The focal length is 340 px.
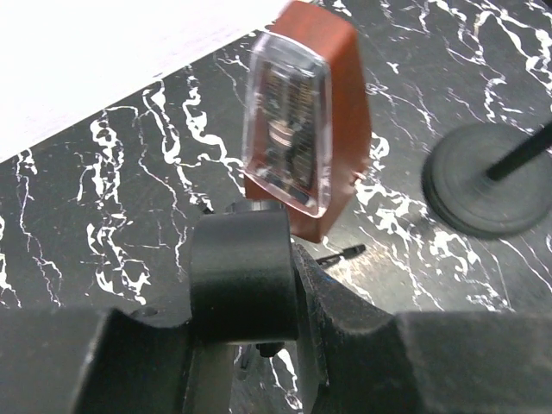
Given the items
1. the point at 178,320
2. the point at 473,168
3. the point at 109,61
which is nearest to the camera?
the point at 178,320

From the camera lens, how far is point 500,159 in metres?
0.286

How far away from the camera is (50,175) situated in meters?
0.384

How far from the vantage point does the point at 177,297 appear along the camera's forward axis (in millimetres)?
87

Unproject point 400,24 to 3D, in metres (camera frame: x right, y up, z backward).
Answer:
(0.151, 0.213, -0.385)

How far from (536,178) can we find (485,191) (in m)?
0.050

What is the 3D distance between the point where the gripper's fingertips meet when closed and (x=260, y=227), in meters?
0.050

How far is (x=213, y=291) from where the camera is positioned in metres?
0.089

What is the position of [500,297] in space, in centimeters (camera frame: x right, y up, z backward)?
(20.6, -7.8, -29.7)

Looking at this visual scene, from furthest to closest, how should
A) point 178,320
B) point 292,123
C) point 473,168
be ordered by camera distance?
point 473,168 → point 292,123 → point 178,320

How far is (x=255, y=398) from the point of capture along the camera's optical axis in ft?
0.979

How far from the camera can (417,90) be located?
36.0cm

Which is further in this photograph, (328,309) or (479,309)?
(479,309)

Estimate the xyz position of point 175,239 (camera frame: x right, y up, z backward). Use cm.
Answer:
(-9.7, -3.0, -34.7)

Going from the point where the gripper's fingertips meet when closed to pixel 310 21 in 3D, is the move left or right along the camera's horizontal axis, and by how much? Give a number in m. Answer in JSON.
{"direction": "right", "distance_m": 0.021}

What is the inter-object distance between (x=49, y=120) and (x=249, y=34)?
0.254 metres

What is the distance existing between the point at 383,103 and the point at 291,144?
197mm

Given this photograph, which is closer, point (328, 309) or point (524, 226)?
point (328, 309)

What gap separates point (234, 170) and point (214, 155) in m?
0.029

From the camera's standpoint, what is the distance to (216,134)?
0.374 m

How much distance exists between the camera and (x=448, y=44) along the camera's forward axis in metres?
0.370

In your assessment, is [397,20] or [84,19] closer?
[84,19]

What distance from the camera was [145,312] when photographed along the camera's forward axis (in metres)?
0.073

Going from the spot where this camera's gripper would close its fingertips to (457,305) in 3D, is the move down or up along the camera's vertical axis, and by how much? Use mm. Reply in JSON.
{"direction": "down", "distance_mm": 68}

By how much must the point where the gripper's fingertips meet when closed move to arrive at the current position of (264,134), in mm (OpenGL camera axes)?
(-2, 68, -76)

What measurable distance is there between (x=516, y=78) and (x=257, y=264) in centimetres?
39.7

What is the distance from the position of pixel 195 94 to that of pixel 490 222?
0.332 metres
